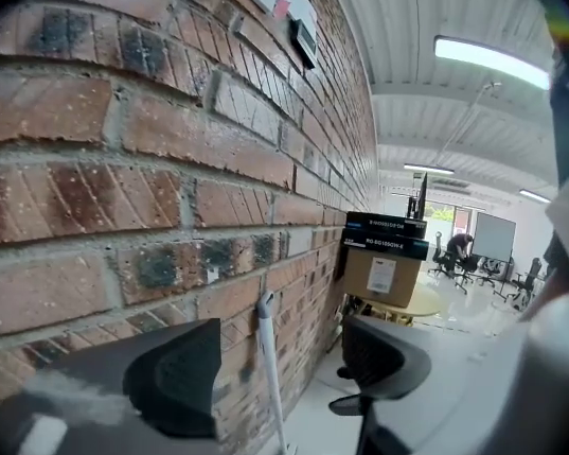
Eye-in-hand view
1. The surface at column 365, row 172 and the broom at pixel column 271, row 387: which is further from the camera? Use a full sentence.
Of the surface at column 365, row 172 and the broom at pixel column 271, row 387, the more distant from the viewpoint is the surface at column 365, row 172.
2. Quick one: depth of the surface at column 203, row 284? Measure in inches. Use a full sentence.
The range from the camera to the surface at column 203, row 284 is 6.0 inches.
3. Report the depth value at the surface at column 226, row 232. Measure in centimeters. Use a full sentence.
The distance between the lens and the surface at column 226, row 232 is 17.2 centimeters.
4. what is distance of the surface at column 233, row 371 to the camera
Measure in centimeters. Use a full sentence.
Relative to the camera, the surface at column 233, row 371 sits at a depth of 20.3 centimeters.
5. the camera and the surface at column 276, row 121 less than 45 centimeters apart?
Yes
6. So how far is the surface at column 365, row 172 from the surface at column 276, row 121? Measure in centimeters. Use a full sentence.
The segment joining the surface at column 365, row 172 and the surface at column 276, row 121 has a length of 122.9 centimeters.
